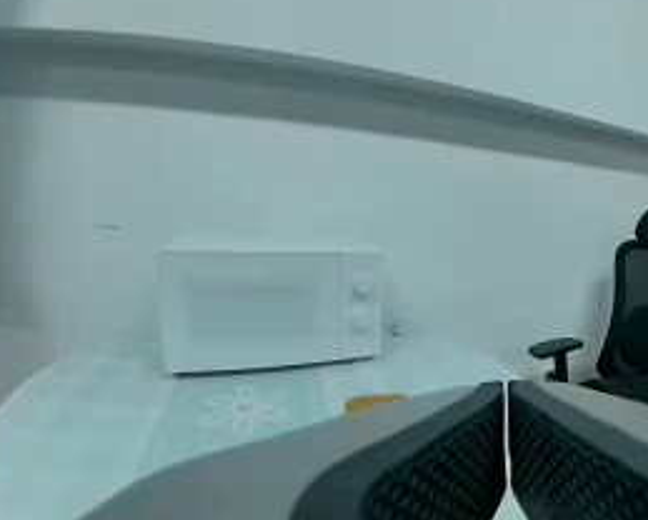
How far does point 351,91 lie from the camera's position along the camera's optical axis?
3.707 ft

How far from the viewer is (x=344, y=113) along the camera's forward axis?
114.2 cm

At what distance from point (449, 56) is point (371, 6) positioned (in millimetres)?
270

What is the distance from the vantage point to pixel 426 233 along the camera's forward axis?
1.214m

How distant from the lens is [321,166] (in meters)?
1.164

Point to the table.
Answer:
[118, 426]

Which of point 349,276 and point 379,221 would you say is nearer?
point 349,276

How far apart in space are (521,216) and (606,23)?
0.865 metres

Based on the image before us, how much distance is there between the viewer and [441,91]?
3.521 ft

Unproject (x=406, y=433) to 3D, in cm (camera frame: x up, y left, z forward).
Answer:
(-4.1, -1.7, 8.7)

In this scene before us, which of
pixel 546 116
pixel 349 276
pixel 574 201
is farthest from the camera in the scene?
pixel 574 201

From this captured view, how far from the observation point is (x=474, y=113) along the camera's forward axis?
1157 mm

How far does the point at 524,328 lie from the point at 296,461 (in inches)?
56.84

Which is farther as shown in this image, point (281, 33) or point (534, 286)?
point (534, 286)

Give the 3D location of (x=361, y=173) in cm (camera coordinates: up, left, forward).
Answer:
(26.5, -10.7, 117.3)

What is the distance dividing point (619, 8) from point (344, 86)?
3.816 ft

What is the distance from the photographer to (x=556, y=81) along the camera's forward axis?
100.2 centimetres

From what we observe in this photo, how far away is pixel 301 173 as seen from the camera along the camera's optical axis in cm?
116.3
